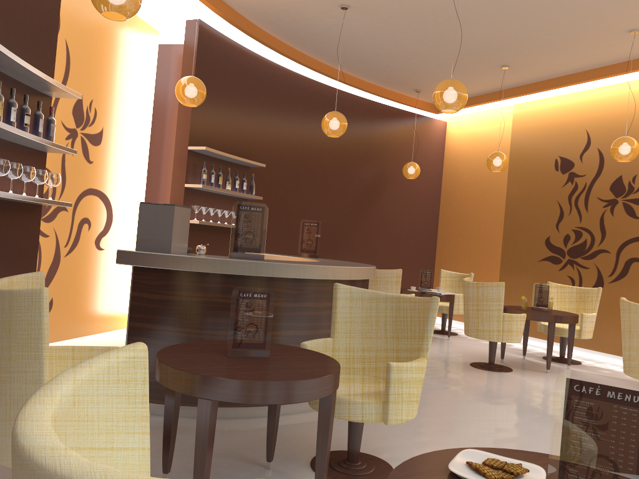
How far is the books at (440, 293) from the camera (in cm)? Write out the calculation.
Edge pixels: (421, 292), (454, 295)
Physical size ≈ 48.5 cm
Apparent size = √((454 - 421)² + (295 - 292)²) = 33 px
Focal length ≈ 550 px
Distance from the camera = focal length · physical size / apparent size = 550 · 48.5 / 33 = 808.3 cm
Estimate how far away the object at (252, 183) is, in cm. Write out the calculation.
Edge pixels: (253, 173), (252, 195)
Physical size ≈ 29.3 cm
Apparent size = √((253 - 252)² + (195 - 173)²) = 22 px
Distance from the camera = focal length · physical size / apparent size = 550 · 29.3 / 22 = 732.5 cm
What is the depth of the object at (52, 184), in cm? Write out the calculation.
Edge pixels: (57, 173), (48, 199)
Physical size ≈ 21.9 cm
Apparent size = √((57 - 48)² + (199 - 173)²) = 28 px
Distance from the camera = focal length · physical size / apparent size = 550 · 21.9 / 28 = 430.2 cm
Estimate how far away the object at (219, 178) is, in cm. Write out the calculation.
Edge pixels: (221, 166), (218, 188)
Physical size ≈ 28.0 cm
Apparent size = √((221 - 218)² + (188 - 166)²) = 22 px
Distance from the camera = focal length · physical size / apparent size = 550 · 28.0 / 22 = 700.0 cm
